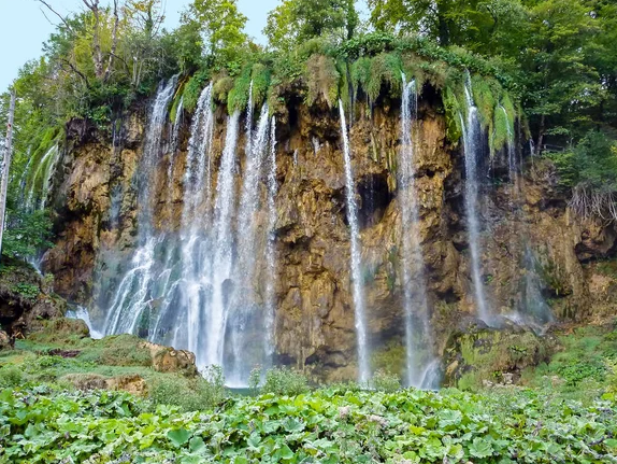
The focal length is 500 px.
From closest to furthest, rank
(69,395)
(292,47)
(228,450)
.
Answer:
(228,450), (69,395), (292,47)

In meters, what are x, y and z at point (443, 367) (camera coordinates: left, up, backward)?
(-4.02, -4.03, -14.93)

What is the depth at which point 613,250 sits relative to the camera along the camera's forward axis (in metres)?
18.6

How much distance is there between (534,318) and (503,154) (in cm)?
621

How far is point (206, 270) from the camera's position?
1921 centimetres

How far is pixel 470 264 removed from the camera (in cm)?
1853

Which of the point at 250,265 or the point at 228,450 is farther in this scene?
the point at 250,265

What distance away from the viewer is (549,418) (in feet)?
15.5

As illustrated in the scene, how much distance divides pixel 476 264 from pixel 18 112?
24919mm

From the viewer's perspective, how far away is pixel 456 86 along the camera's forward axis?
61.5ft

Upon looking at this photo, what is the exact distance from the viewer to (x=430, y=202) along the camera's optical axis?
1763cm

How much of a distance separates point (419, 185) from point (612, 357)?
7867 millimetres

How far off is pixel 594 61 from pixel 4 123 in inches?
998

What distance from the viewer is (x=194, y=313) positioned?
59.3 ft

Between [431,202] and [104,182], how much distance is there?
45.5 ft

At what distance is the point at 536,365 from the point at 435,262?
4.97 meters

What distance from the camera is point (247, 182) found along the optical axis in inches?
776

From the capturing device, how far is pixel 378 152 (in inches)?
712

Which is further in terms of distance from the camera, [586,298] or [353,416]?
[586,298]

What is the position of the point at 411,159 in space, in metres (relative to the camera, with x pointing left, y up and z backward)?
(-3.65, 2.56, -17.88)

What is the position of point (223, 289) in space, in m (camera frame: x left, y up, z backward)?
(3.16, -2.11, -18.60)

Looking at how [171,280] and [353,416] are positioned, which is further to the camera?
[171,280]

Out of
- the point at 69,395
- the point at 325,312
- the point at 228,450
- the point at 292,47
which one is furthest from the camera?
the point at 292,47
